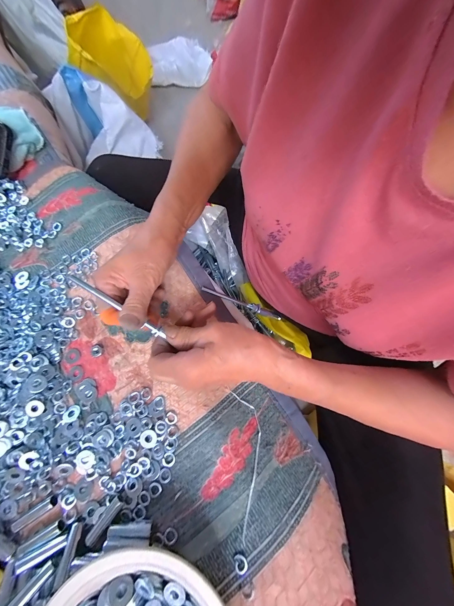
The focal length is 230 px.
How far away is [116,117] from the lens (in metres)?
0.63

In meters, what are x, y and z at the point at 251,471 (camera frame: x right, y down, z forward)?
(0.027, 0.181, 0.247)

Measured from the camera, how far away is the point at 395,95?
0.433 ft

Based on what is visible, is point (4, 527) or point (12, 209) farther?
point (12, 209)

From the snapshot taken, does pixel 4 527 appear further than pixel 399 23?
Yes

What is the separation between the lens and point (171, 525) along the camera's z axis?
0.23 meters

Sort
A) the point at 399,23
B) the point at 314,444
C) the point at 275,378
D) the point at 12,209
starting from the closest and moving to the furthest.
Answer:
the point at 399,23 < the point at 275,378 < the point at 314,444 < the point at 12,209

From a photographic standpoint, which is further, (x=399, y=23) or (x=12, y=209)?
(x=12, y=209)

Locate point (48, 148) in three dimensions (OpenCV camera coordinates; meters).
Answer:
(-0.299, -0.259, 0.385)

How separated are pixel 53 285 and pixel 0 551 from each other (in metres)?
0.28

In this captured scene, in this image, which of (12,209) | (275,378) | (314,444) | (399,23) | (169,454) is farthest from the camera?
(12,209)

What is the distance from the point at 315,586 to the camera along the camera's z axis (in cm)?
21.5

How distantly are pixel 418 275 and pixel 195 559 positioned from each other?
0.32 meters

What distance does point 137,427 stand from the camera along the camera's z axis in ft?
0.85

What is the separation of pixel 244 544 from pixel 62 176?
1.719ft

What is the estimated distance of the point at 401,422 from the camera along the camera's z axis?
0.21 m

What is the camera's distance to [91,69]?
74.7 cm

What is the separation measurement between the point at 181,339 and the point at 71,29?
1093mm

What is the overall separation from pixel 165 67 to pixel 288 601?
72.27 inches

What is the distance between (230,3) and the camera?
1.30 meters

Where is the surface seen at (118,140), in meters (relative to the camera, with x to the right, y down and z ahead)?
(-0.311, -0.463, 0.656)

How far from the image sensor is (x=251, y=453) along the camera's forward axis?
25.7 cm

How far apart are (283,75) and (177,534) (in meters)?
0.41
